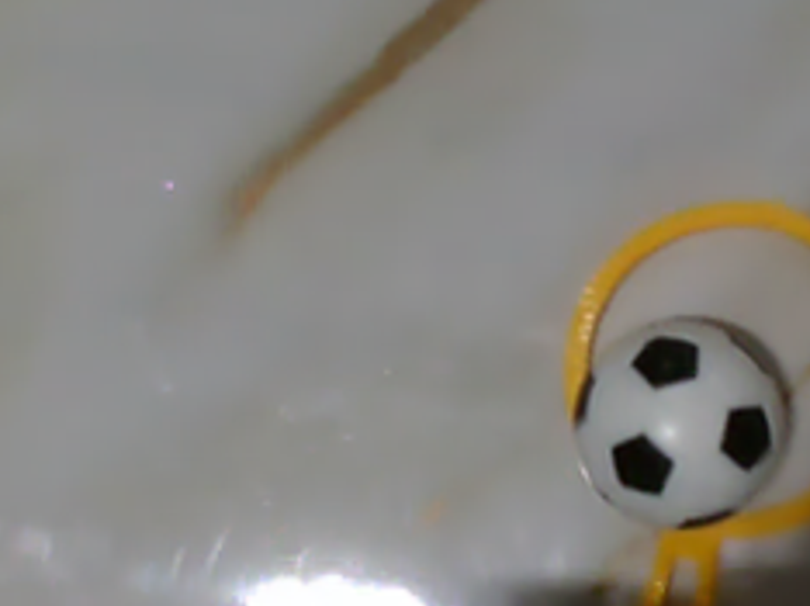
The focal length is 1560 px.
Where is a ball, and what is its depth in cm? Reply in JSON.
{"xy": [683, 396], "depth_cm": 25.2}
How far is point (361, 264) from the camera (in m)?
0.29
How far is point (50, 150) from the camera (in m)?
0.30
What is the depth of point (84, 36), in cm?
30.1
